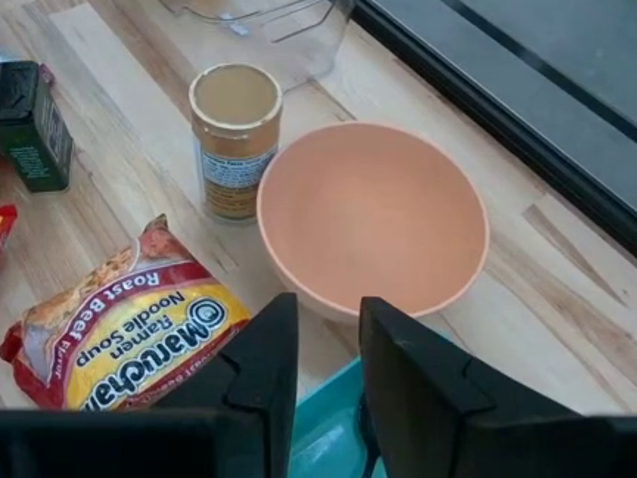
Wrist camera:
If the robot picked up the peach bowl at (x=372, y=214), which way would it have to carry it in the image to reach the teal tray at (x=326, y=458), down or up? down
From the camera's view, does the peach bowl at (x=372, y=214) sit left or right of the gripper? right
